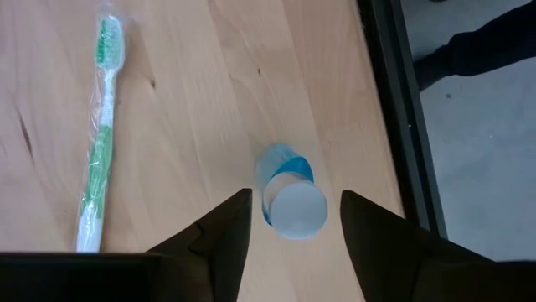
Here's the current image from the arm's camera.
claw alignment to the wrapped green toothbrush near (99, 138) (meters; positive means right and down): [-0.120, -0.005]
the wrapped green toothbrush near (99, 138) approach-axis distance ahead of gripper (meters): 0.068
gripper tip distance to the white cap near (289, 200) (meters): 0.010
